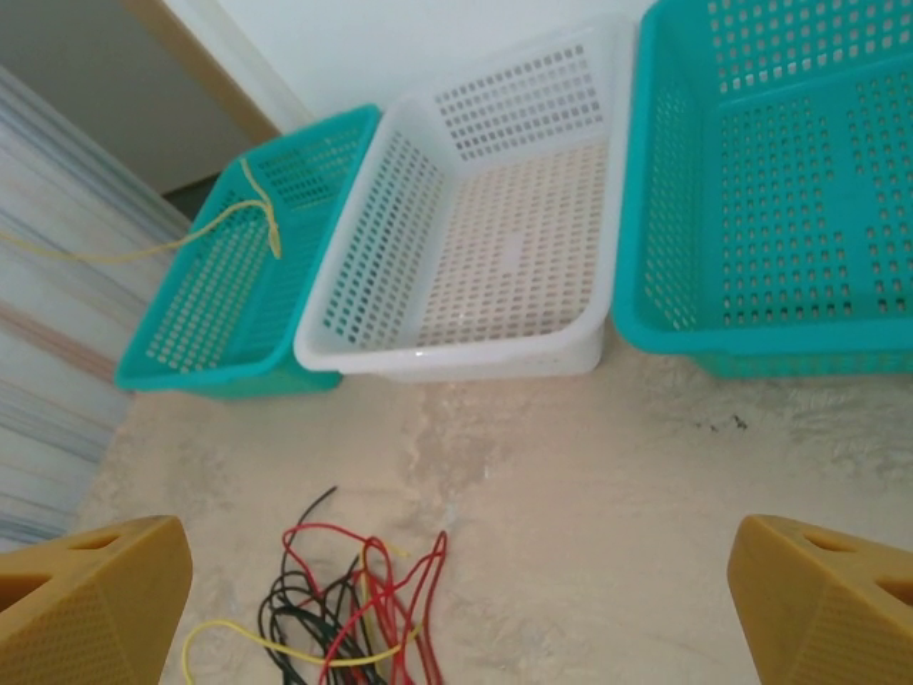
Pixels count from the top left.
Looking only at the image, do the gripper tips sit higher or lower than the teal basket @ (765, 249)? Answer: lower
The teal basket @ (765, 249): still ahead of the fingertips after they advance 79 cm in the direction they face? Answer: nope
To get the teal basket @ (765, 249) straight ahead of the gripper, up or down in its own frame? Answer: down
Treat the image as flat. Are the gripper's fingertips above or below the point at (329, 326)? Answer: below
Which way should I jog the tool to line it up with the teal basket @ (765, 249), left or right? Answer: right
